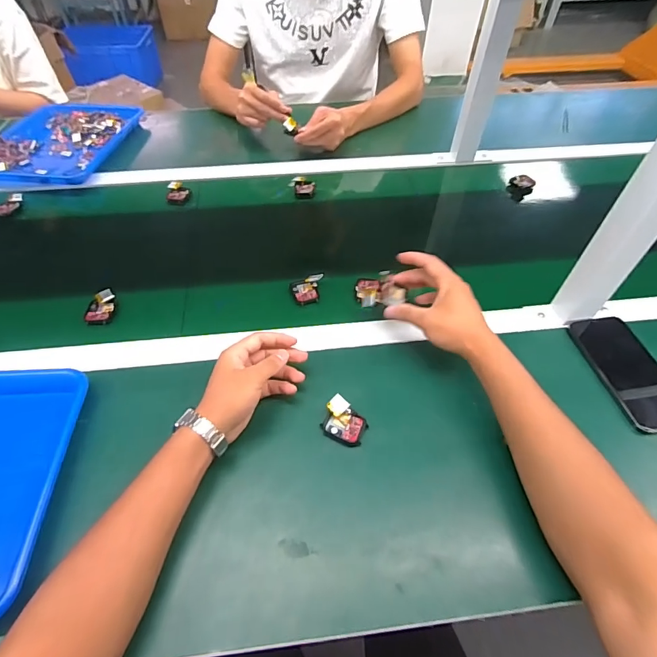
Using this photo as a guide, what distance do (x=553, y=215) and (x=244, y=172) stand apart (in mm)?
610

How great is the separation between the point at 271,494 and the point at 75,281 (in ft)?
2.940

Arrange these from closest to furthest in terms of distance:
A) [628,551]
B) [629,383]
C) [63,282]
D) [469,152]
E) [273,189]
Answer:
[628,551] → [629,383] → [469,152] → [273,189] → [63,282]

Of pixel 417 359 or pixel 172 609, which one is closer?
pixel 172 609

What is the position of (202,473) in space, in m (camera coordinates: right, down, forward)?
(-0.123, 0.140, 0.393)

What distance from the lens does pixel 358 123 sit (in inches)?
34.02

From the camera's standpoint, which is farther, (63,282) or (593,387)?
(63,282)

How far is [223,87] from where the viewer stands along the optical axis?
3.063 ft

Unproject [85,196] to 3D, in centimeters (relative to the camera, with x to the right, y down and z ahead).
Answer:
(-45.5, -24.7, 75.0)

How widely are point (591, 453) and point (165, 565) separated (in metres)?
0.390

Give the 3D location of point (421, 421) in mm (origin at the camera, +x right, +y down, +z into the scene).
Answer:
(104, 105, 464)

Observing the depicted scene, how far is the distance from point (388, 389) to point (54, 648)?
0.367 meters

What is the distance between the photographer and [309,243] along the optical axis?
1.277 m

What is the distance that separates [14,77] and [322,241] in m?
0.847

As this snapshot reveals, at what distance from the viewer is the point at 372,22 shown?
905 mm

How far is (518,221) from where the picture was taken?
811 millimetres

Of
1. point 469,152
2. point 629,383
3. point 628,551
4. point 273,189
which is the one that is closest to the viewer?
point 628,551

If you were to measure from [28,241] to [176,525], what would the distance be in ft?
3.000

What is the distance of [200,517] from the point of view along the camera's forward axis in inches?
15.38

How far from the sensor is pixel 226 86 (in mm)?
936

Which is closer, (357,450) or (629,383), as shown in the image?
(357,450)

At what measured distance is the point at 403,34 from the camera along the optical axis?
89.1 cm

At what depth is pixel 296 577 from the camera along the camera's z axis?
0.367m
